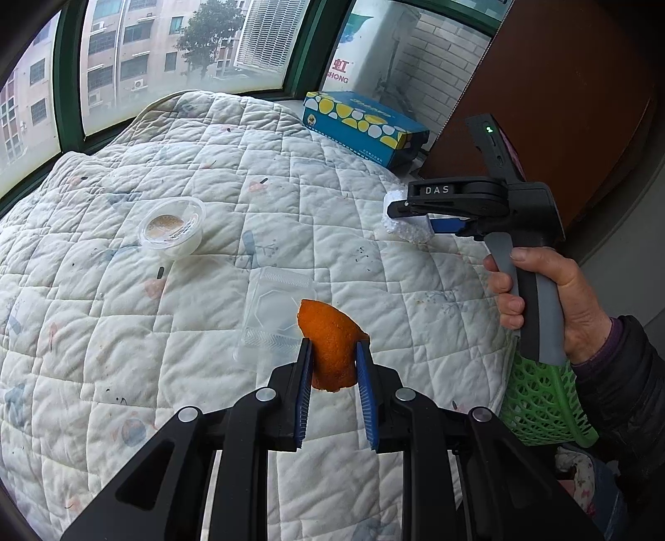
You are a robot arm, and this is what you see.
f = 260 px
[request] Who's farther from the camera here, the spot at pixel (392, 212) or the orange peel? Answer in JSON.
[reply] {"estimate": "spot at pixel (392, 212)"}
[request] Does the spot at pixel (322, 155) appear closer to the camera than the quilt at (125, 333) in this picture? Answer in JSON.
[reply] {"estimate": false}
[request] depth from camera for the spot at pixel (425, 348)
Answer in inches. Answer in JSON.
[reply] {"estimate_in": 9.1}
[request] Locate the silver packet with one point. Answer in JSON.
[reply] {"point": null}
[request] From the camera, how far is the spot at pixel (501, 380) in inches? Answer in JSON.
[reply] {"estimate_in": 9.0}
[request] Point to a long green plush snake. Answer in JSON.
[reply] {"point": null}
